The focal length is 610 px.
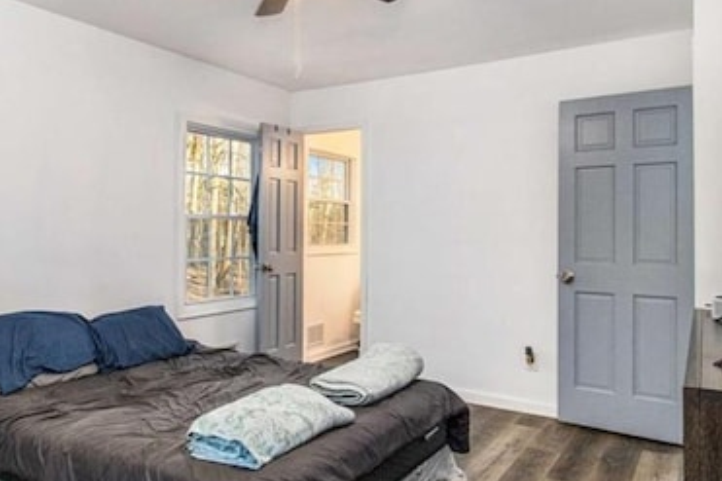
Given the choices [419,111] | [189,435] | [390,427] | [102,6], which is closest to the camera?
[189,435]

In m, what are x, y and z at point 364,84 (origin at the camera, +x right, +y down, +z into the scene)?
(0.02, -1.29, 5.04)

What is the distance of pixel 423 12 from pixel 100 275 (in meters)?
2.49

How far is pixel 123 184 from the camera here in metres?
3.80

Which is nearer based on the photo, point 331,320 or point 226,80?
point 226,80

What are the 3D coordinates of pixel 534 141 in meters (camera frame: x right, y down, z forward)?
(1.18, -0.69, 4.37)

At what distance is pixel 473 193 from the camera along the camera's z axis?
4602mm

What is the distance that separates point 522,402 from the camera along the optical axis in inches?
174

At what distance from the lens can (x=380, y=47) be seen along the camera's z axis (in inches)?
163

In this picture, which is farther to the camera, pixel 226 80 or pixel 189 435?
pixel 226 80

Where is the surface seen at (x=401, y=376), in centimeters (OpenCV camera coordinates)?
(17, 62, 283)

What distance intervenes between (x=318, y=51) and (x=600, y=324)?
2571 mm

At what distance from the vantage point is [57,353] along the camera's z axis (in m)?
2.95

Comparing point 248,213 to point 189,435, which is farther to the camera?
point 248,213

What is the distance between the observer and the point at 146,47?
12.9ft

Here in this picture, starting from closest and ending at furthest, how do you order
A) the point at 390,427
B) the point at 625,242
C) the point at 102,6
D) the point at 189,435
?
the point at 189,435 → the point at 390,427 → the point at 102,6 → the point at 625,242

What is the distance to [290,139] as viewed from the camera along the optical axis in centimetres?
511

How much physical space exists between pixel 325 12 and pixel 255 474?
2575 millimetres

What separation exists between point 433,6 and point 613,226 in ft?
5.89

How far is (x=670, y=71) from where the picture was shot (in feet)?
13.0

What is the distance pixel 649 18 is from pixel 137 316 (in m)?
3.47

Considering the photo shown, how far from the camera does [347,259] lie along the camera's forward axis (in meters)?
6.42

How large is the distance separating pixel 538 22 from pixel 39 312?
10.8ft
